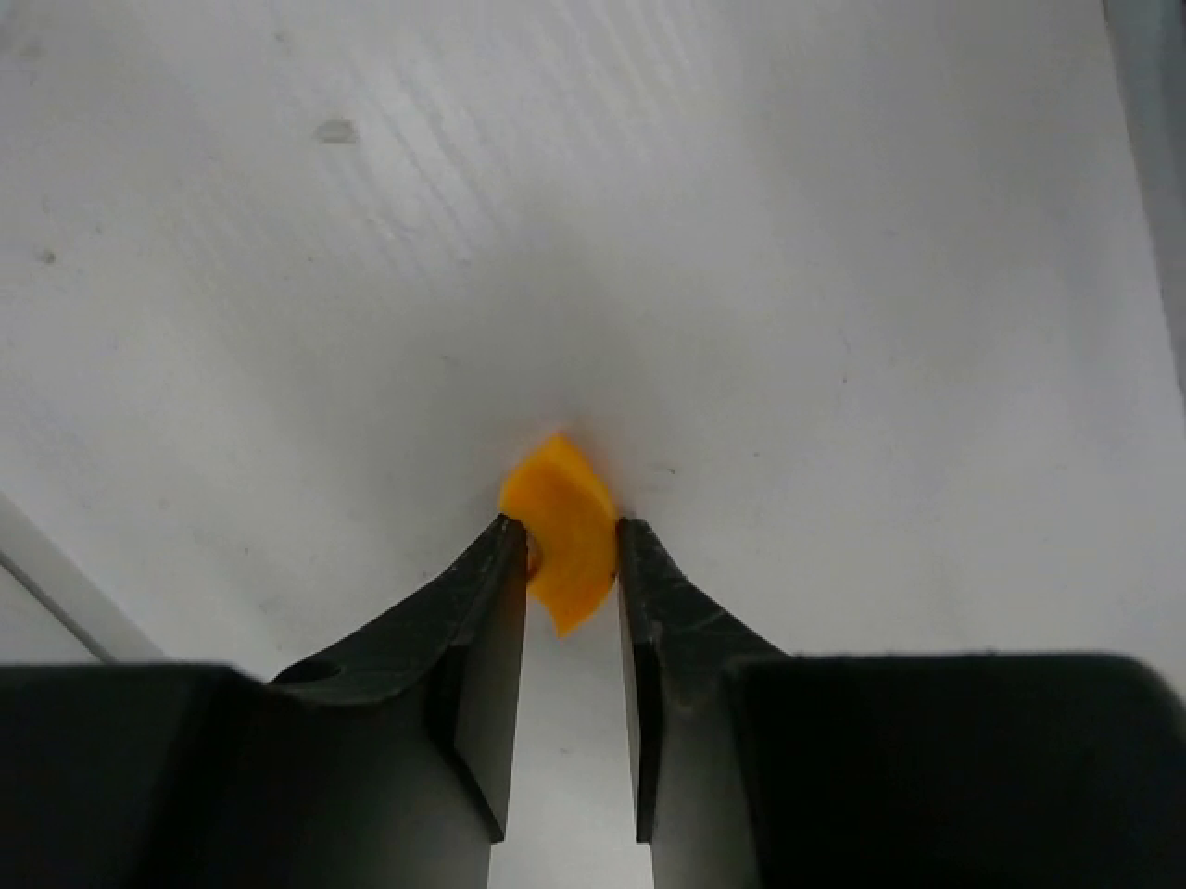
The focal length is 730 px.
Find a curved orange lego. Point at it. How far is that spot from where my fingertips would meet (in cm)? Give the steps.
Where the fingertips would meet: pixel (569, 534), depth ≈ 14.9 cm
Curved orange lego: pixel (553, 491), depth ≈ 14.2 cm
Ahead = object depth − fingertip depth = 14.2 − 14.9 = -0.7 cm
Right of the fingertips ≈ -0.3 cm
Down from the fingertips ≈ -0.9 cm
Straight-line distance = √(ahead² + right² + down²) = √((-0.7)² + (-0.3)² + (-0.9)²) = 1.2 cm
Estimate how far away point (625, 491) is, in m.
0.147
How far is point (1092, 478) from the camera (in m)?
0.144
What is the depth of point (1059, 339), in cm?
13.1
